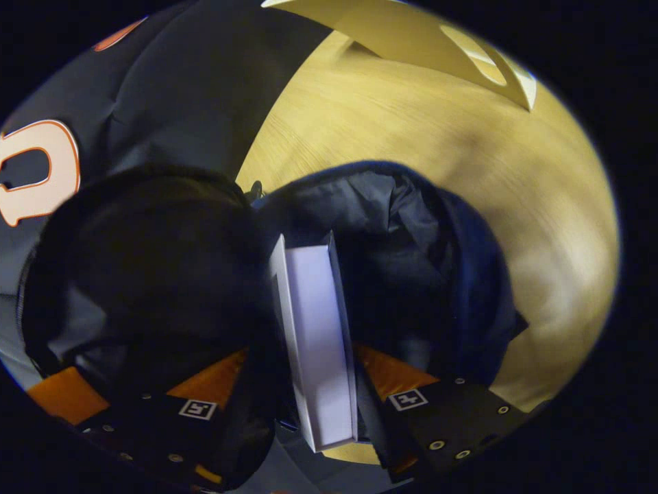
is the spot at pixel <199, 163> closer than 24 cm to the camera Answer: no
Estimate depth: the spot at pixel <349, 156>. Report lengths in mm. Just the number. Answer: 246
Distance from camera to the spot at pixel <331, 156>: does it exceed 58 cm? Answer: no
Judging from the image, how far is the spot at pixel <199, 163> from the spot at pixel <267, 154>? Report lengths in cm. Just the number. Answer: 15.9
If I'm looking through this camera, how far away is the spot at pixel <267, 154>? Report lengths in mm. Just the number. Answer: 366
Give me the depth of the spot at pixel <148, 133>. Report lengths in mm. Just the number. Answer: 229
